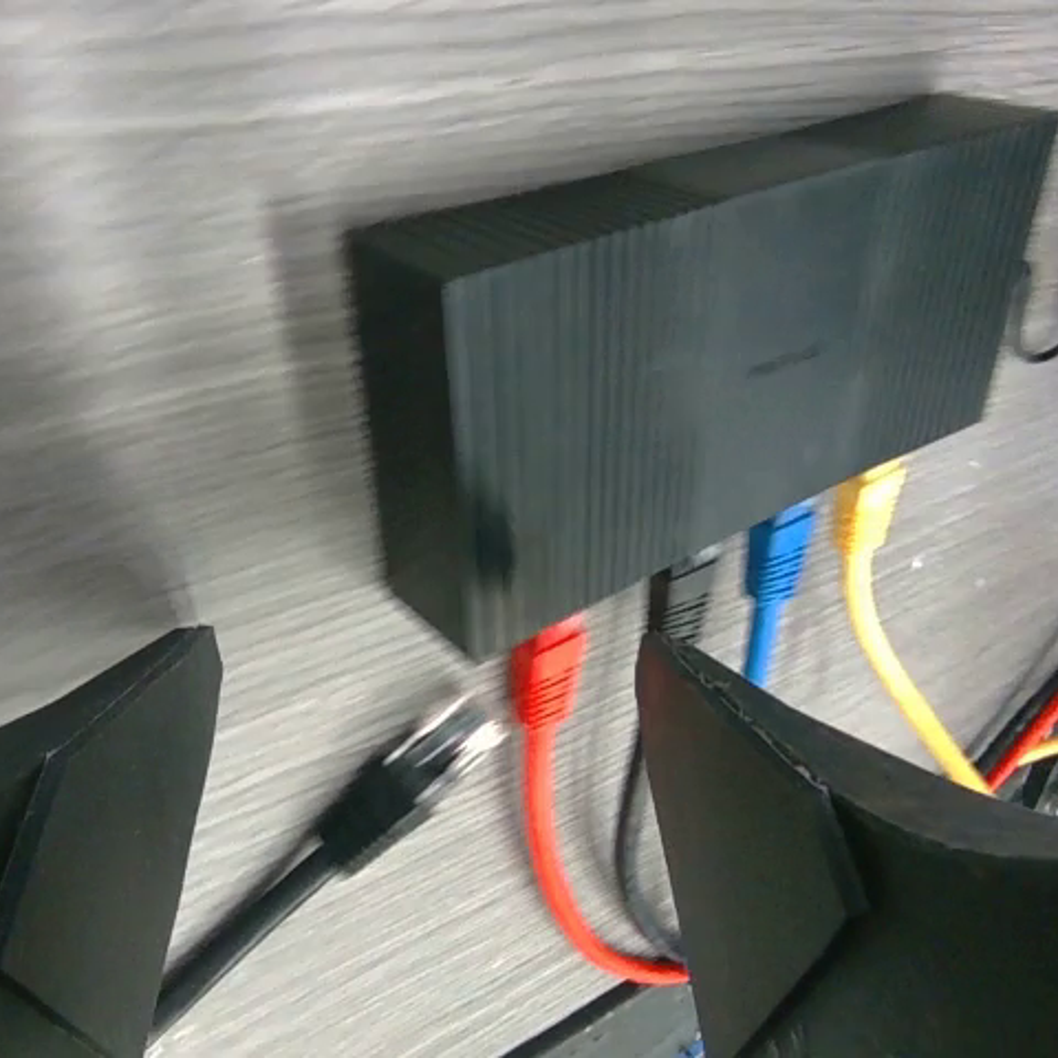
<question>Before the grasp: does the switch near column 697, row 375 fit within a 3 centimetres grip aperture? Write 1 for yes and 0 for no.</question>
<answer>0</answer>
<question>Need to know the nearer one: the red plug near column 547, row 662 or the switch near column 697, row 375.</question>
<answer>The switch.</answer>
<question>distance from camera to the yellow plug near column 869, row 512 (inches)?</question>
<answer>8.9 inches.</answer>
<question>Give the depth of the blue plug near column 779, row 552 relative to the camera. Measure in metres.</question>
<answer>0.214 metres.</answer>
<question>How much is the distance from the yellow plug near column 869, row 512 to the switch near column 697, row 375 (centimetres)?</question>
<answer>9.6 centimetres.</answer>
